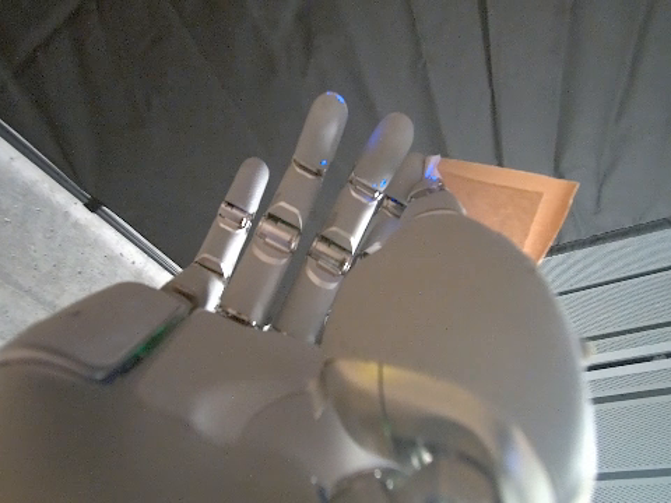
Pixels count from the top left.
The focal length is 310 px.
Prompt: Find the difference in distance from the camera, the surface at x=635, y=182 versus the surface at x=190, y=69.
Response: 6.1 inches

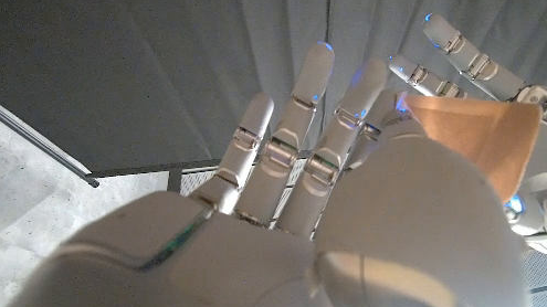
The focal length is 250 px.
Prompt: Find the difference in distance from the camera, the surface at x=91, y=124 versus the surface at x=349, y=65.
Response: 4.3 inches

